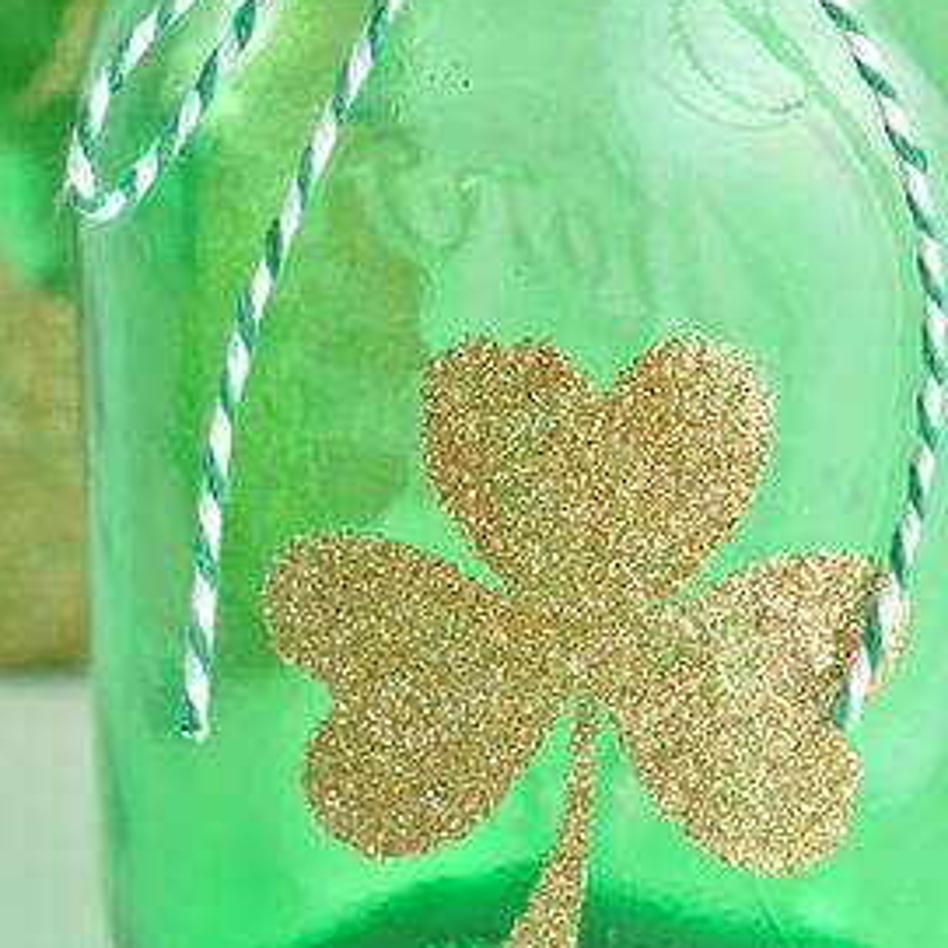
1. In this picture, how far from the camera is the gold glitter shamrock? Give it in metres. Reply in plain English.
Approximately 0.344 m.
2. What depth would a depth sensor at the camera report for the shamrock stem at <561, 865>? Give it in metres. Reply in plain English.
Depth: 0.347 m.
